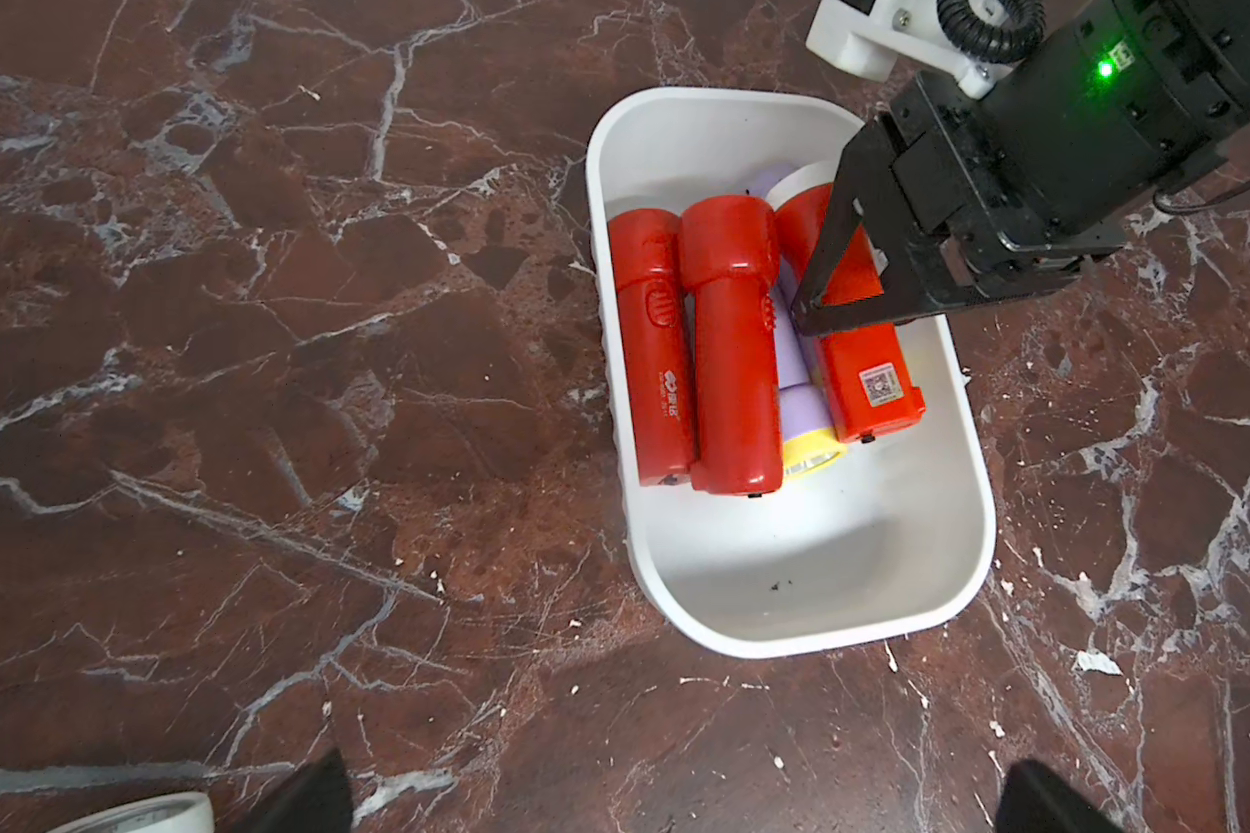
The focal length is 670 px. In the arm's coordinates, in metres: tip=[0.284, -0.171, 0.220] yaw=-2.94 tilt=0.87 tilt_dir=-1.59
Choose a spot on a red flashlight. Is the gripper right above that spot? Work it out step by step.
Red flashlight: at (725, 245)
Where the gripper would land: (548, 728)
Offset right in the image ≈ 0.058 m
Offset up in the image ≈ 0.182 m
Image right, in the arm's axes = (cos(yaw), sin(yaw)) = (cos(-2.94), sin(-2.94)) = (-0.980, -0.200)
Image up, in the arm's axes = (-sin(yaw), cos(yaw)) = (0.200, -0.980)
Move = offset right · image right + offset up · image up = 0.058 · (-0.980, -0.200) + 0.182 · (0.200, -0.980) = (-0.020, -0.190) m
Target = tip + move = (0.284, -0.171) + (-0.020, -0.190) = (0.264, -0.361) m
Length of the move = √((-0.020)² + (-0.190)²) = 0.191 m
Lined up (within 0.02 m)? 0.191 ≥ 0.02, so no
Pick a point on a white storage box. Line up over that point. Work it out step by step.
White storage box: at (839, 561)
Where the gripper would land: (548, 728)
Offset right in the image ≈ 0.140 m
Offset up in the image ≈ 0.070 m
Image right, in the arm's axes = (cos(yaw), sin(yaw)) = (cos(-2.94), sin(-2.94)) = (-0.980, -0.200)
Image up, in the arm's axes = (-sin(yaw), cos(yaw)) = (0.200, -0.980)
Move = offset right · image right + offset up · image up = 0.140 · (-0.980, -0.200) + 0.070 · (0.200, -0.980) = (-0.123, -0.097) m
Target = tip + move = (0.284, -0.171) + (-0.123, -0.097) = (0.161, -0.268) m
Length of the move = √((-0.123)² + (-0.097)²) = 0.157 m
Already lined up (within 0.02 m)? 0.157 ≥ 0.02, so no
